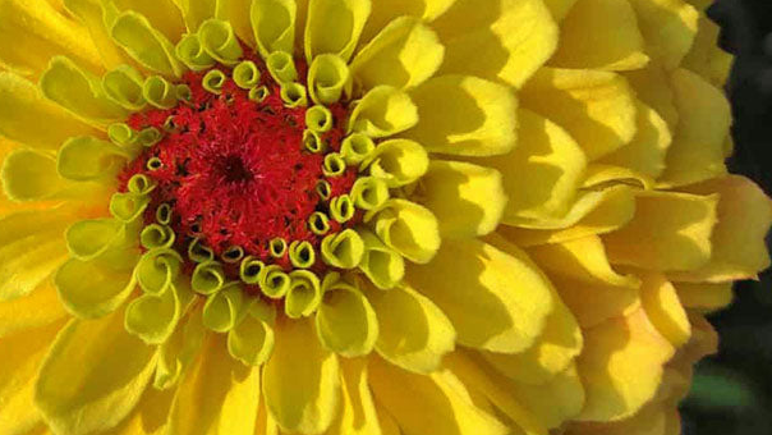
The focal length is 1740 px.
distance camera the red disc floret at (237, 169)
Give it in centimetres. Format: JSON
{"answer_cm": 16.2}

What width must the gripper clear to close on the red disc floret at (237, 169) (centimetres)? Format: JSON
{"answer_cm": 2.2}

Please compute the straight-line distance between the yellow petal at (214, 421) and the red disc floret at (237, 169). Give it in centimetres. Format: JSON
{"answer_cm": 2.3}

